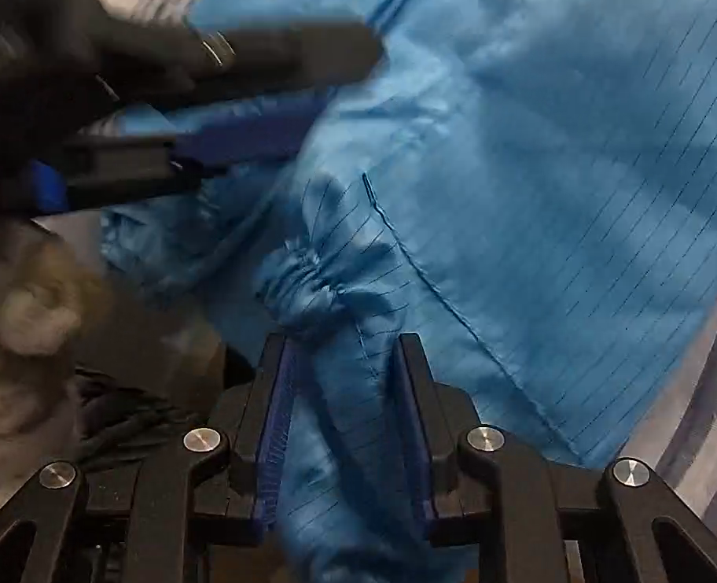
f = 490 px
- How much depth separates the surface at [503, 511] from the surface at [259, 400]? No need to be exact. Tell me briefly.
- Estimated 1 in.
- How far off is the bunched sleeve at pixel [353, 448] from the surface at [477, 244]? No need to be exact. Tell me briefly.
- They're about 3 in apart.
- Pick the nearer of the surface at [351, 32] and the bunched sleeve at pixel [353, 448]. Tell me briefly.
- The surface at [351, 32] is in front.
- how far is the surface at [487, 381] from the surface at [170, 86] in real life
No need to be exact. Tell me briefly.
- About 5 in apart.
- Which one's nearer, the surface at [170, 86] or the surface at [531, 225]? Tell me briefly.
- The surface at [170, 86] is closest.
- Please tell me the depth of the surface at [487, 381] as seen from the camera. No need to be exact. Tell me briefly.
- Roughly 5 in from the viewpoint.
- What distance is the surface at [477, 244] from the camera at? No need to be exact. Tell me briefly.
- I'd estimate 6 in.
